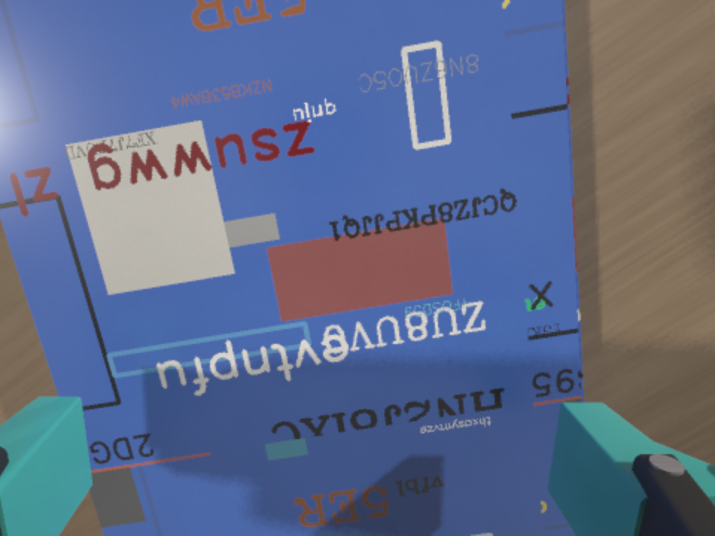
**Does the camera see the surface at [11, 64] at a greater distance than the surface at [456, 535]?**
no

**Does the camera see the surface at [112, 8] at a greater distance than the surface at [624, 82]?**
no

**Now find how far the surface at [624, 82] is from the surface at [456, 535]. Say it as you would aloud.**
five inches

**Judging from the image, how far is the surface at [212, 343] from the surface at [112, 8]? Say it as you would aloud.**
three inches

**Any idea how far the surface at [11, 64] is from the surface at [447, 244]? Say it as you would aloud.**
four inches

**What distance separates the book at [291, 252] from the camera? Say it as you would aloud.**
four inches

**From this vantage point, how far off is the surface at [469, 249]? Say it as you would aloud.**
four inches

